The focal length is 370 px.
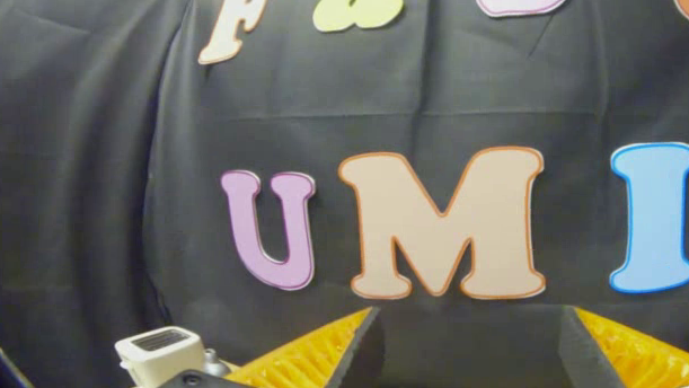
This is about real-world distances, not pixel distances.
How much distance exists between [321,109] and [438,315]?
0.520 m

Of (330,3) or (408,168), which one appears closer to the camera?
(408,168)

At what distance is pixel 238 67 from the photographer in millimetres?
908

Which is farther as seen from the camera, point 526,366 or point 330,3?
point 330,3

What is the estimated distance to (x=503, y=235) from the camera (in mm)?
576

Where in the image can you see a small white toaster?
(159, 355)

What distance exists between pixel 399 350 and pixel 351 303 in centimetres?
14.5

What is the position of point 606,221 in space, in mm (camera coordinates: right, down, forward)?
(425, 62, 500)

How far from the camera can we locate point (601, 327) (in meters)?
0.099

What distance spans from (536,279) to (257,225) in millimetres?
610

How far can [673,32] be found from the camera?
0.418 m

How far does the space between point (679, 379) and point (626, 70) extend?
0.657m

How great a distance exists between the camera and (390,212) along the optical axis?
670 millimetres

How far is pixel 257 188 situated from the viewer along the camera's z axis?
0.843m

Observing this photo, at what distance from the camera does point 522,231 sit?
1.840 feet

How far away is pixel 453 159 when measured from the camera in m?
0.625

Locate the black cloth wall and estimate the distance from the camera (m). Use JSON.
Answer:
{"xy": [471, 84], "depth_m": 0.618}

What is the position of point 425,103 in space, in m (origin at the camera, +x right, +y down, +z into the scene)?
(0.146, -0.194, 0.658)
